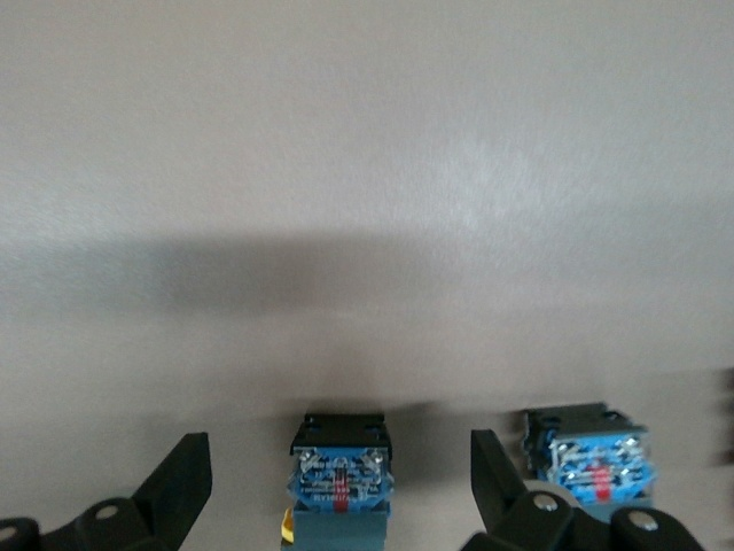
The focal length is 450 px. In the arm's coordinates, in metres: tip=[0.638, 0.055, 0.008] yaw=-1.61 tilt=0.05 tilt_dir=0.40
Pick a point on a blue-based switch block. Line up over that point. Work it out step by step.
Blue-based switch block: pixel (340, 472)
Going straight down, the gripper lands at: (340, 439)
Offset right in the picture ≈ 0.000 m
Offset up in the picture ≈ -0.005 m
Picture right, in the arm's axes = (cos(yaw), sin(yaw)) = (cos(-1.61), sin(-1.61)) = (-0.039, -0.999)
Picture up, in the arm's axes = (-sin(yaw), cos(yaw)) = (0.999, -0.039)
Move = offset right · picture right + offset up · picture up = 0.000 · (-0.039, -0.999) + (-0.005) · (0.999, -0.039) = (-0.005, 0.000) m
Goal = tip + move = (0.638, 0.055) + (-0.005, 0.000) = (0.633, 0.055) m
Distance to move = √((-0.005)² + 0.000²) = 0.005 m
Lined up before moving (within 0.02 m)? 0.005 < 0.02, so yes
